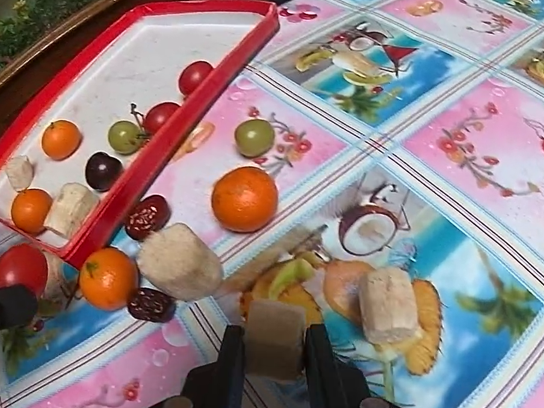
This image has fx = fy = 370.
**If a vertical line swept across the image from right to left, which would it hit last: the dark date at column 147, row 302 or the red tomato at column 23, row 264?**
the red tomato

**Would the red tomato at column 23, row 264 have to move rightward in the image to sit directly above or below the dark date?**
yes

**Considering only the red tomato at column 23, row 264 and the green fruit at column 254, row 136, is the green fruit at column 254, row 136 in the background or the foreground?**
the background

